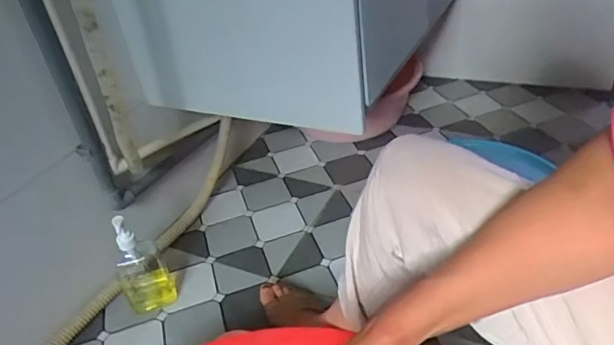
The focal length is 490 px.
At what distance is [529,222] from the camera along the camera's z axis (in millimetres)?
351

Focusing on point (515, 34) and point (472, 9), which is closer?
point (472, 9)

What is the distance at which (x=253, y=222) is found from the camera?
43.13 inches

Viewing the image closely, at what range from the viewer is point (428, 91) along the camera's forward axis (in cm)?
139.6

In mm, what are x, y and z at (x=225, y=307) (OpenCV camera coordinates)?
(-156, 260, 945)

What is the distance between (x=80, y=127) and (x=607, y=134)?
0.787 metres

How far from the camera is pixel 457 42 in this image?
134.4cm

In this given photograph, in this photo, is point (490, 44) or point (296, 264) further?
point (490, 44)

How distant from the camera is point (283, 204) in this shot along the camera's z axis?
1.139 metres

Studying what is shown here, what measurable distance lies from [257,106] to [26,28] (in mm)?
396

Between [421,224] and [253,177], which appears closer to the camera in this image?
[421,224]

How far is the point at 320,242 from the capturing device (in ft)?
3.300

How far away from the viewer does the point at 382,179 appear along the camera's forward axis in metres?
0.469

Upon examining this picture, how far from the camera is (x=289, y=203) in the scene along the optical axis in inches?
44.87

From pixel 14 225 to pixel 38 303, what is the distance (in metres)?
0.209

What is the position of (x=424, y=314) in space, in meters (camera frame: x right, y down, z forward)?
(0.090, 0.109, 0.377)

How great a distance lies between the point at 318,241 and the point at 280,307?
21.1 centimetres

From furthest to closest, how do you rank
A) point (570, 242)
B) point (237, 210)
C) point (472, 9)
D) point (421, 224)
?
point (472, 9) > point (237, 210) > point (421, 224) > point (570, 242)

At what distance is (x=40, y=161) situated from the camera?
0.873 meters

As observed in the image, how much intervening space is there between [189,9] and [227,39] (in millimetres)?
65

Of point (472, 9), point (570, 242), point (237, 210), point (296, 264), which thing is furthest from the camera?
point (472, 9)

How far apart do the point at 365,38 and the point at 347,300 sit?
1.373 feet

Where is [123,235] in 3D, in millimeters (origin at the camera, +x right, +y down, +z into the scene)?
(-308, 107, 827)
